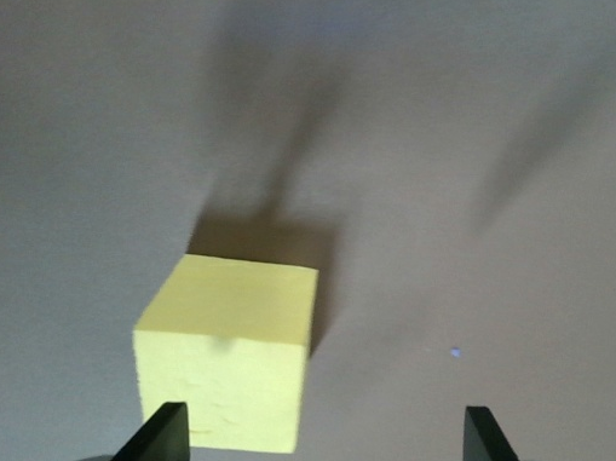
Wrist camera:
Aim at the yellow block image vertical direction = Up
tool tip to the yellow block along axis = 0.3 inches
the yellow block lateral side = Left
